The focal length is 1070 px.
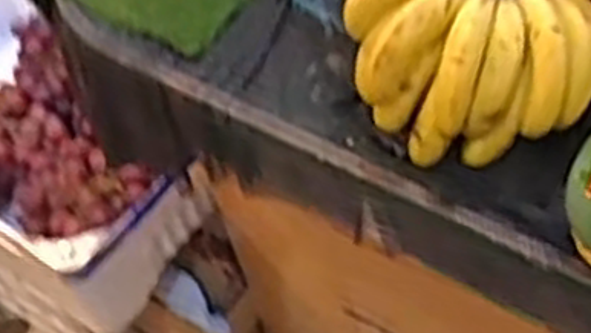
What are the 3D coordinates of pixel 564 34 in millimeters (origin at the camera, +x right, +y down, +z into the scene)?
(206, -102, 815)

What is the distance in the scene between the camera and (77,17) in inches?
41.10

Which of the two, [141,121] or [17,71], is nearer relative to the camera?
[141,121]

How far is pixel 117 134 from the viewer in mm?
1160

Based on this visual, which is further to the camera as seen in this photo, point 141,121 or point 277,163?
point 141,121

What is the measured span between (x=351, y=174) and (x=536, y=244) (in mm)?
172

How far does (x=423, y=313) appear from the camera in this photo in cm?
125.0

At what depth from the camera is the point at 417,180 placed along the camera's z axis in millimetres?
881

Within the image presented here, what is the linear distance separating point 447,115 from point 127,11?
13.92 inches

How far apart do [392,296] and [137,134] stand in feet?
1.19

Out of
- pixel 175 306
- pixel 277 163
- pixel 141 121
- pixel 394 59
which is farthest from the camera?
pixel 175 306

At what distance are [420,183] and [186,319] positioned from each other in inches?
28.61

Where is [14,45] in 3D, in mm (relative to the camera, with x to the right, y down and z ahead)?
(-380, -163, 1530)

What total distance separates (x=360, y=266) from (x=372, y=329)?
13.1 centimetres

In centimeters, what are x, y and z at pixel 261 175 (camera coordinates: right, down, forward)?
(-3.1, 0.9, 99.9)

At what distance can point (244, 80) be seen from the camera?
3.200 ft

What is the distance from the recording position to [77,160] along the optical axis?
4.521 feet

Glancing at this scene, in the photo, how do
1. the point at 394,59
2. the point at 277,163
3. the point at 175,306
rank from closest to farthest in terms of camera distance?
the point at 394,59
the point at 277,163
the point at 175,306

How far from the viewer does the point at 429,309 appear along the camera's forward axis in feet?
4.06

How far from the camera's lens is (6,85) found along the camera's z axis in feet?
4.97

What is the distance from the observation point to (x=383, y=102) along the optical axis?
2.847 feet

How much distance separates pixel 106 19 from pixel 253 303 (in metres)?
0.61
